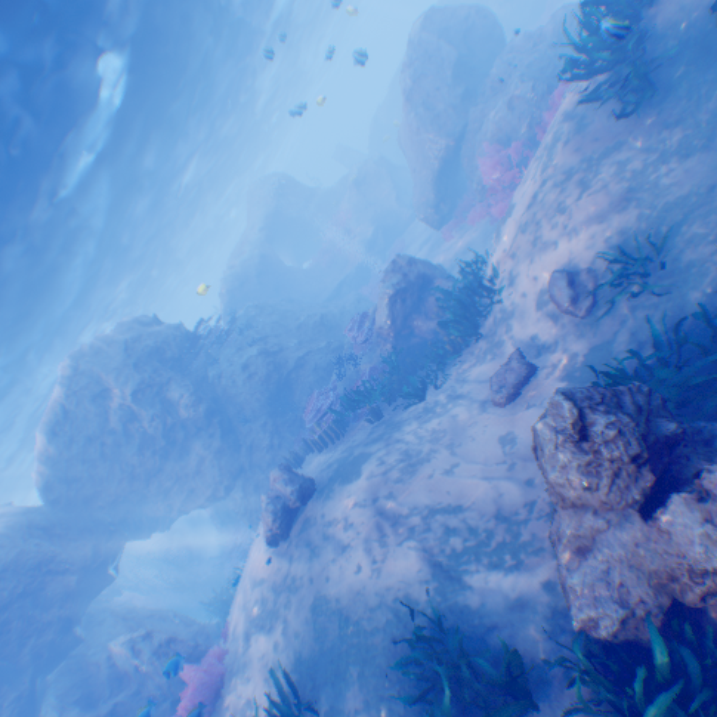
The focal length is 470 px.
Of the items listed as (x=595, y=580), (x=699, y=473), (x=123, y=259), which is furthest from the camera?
(x=123, y=259)

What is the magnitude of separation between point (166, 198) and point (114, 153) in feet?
31.3

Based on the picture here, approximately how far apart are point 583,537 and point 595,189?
22.8 feet

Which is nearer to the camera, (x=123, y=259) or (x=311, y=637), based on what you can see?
(x=311, y=637)

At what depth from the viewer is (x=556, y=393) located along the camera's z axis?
213 inches

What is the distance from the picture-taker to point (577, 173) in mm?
9935

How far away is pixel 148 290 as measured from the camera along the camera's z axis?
35.7 meters

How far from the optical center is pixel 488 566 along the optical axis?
23.5 ft

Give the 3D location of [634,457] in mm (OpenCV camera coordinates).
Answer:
(2895, 1053, 5002)

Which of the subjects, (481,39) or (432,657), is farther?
(481,39)

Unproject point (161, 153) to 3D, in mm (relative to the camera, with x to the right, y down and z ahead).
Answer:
(-9153, -9471, 22294)

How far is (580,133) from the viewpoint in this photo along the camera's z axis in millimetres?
10231

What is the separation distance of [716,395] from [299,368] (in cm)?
1385

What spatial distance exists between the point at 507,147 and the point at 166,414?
582 inches

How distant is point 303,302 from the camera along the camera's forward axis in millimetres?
26966

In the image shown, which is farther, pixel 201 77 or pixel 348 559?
pixel 201 77

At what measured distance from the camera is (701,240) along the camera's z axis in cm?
771

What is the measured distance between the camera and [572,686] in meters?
5.40

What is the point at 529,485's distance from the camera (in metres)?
7.73

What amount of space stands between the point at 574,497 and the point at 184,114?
77.4 ft

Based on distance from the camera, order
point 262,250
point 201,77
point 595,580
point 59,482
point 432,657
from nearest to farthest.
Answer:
point 595,580 < point 432,657 < point 59,482 < point 201,77 < point 262,250

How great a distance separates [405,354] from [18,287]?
44.8 feet

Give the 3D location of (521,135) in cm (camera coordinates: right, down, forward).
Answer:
(523, -716, 1593)
